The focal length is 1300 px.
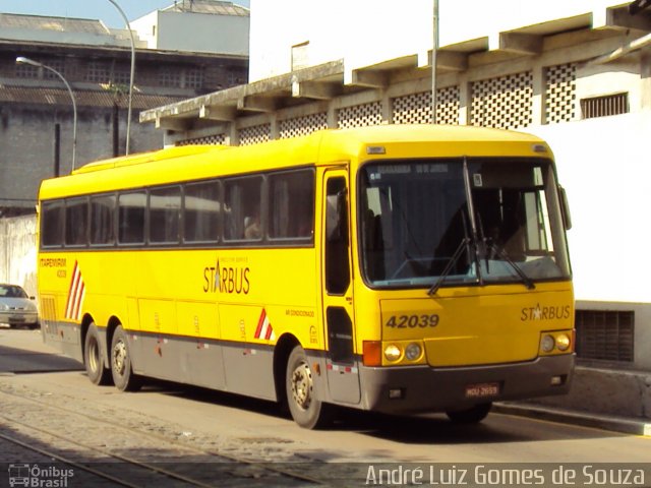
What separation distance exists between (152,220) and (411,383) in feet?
20.7

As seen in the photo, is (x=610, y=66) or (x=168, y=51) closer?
(x=610, y=66)

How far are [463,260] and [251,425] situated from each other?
323 cm

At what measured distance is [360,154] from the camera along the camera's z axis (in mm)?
12617

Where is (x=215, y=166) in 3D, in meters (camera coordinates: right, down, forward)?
(-1.34, -0.94, 15.79)

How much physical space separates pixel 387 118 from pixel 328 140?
25.9ft

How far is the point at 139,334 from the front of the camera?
17.9m

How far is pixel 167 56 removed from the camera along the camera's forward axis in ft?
195

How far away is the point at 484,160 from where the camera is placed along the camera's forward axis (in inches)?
510

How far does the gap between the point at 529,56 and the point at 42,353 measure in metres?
12.8

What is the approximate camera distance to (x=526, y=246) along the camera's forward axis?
1298cm

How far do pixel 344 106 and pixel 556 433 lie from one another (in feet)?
33.3

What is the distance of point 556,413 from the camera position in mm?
14719

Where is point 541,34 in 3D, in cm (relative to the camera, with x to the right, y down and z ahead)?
(290, -282, 1747)

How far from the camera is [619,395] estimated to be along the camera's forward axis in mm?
14344

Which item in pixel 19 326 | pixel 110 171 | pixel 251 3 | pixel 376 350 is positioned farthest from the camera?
pixel 19 326

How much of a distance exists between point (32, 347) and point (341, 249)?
55.6 feet

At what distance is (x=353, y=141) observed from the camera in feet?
42.0

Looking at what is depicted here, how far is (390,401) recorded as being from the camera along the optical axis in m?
12.2

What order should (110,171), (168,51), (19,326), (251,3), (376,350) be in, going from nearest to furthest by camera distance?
(376,350) < (110,171) < (251,3) < (19,326) < (168,51)

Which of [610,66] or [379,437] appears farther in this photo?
[610,66]

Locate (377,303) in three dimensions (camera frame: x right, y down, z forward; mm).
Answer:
(491, 557, 12188)

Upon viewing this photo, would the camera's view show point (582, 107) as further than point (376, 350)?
Yes
